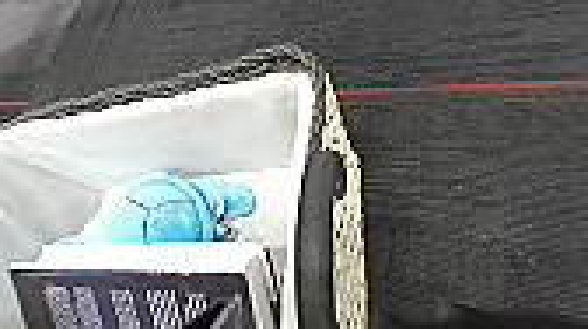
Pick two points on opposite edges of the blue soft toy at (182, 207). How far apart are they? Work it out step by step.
Real size ≈ 15.8 cm
Edges: (98, 211), (248, 205)
Size in the image = √((248 − 98)² + (211 − 205)²) = 150 px
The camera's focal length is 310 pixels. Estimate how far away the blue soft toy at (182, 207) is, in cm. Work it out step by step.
Depth = focal length × real size / size in the image = 310 × 15.8 / 150 = 32.7 cm
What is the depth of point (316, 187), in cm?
17.0
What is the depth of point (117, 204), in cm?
32.4
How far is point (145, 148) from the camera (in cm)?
32.7
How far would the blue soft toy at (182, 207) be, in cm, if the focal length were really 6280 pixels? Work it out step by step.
Depth = focal length × real size / size in the image = 6280 × 15.8 / 150 = 661.5 cm
